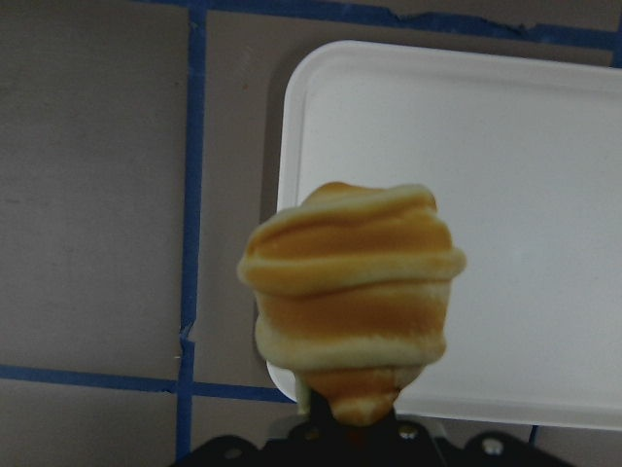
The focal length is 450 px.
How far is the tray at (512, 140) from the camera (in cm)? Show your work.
Actual span ≈ 22.7 cm
Edge pixels: (442, 417), (467, 53)
Span in pixels = sqrt((467 - 442)^2 + (417 - 53)^2) = 365 px
Distance = focal length * actual span / span in pixels = 450 * 22.7 / 365 = 28.0 cm
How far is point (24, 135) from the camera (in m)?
0.27
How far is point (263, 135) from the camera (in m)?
0.27
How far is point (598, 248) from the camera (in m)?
0.28
